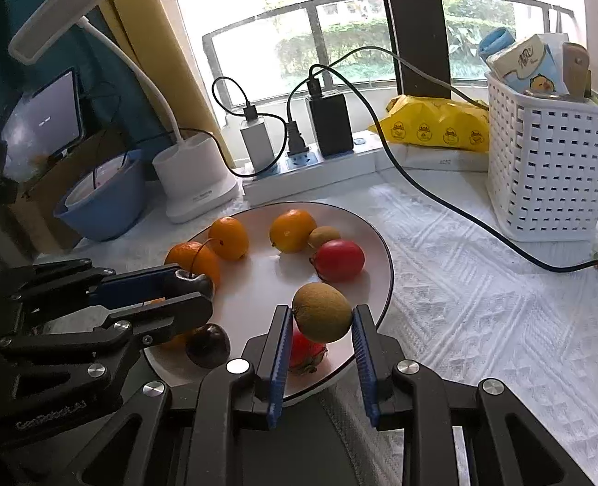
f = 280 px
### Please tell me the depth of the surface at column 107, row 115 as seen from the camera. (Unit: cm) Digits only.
42.8

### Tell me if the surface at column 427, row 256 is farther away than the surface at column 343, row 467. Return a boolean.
true

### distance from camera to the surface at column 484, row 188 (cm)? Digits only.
23.1

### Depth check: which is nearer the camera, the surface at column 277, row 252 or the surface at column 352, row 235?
surface at column 352, row 235

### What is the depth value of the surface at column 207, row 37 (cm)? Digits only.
146.1

